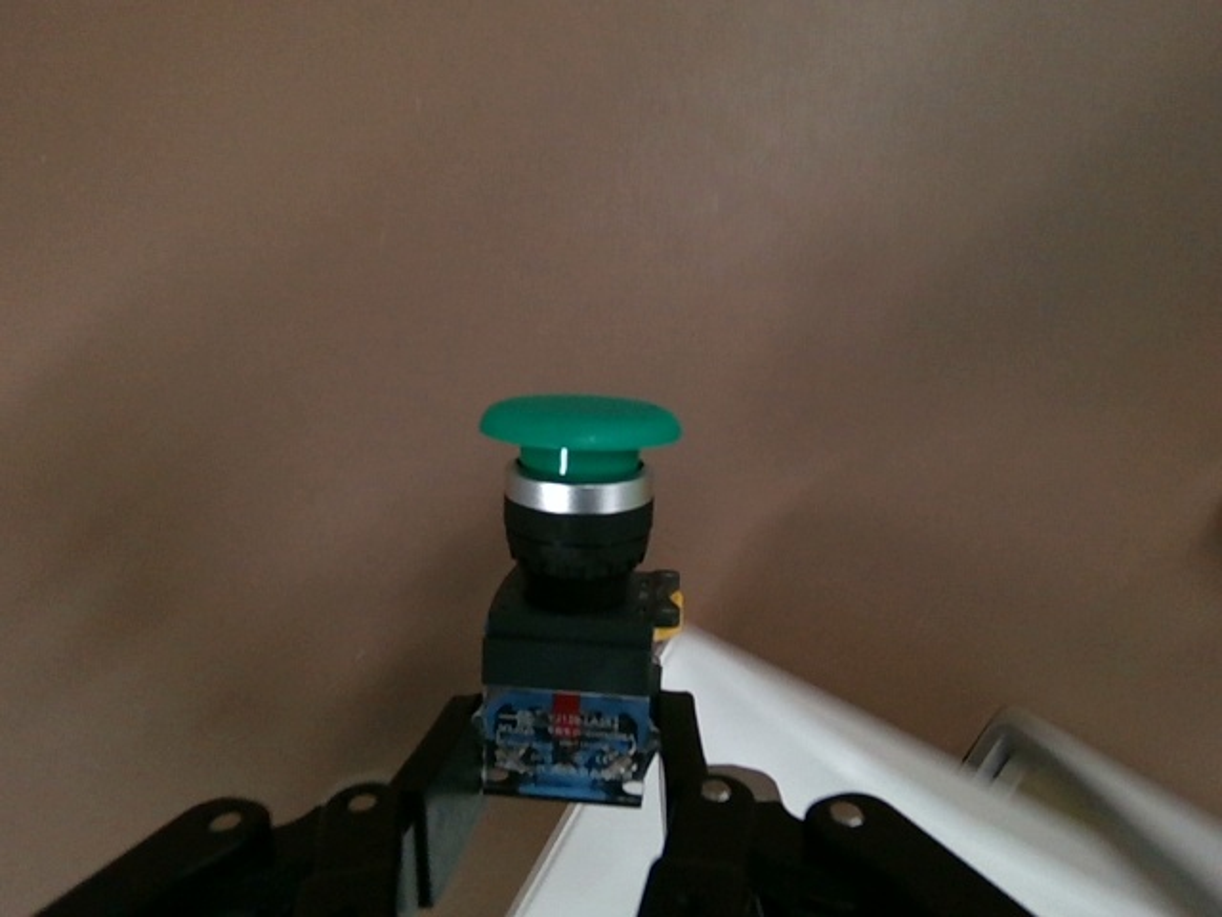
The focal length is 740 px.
Question: How far into the scene is the green-capped button at column 575, row 438, counting from the camera?
1. 14 centimetres
2. 25 centimetres
3. 47 centimetres
4. 7 centimetres
Answer: 1.

Question: What is the maximum extent of the green-capped button at column 575, row 438?
1. 2 centimetres
2. 1 centimetre
3. 3 centimetres
Answer: 3.

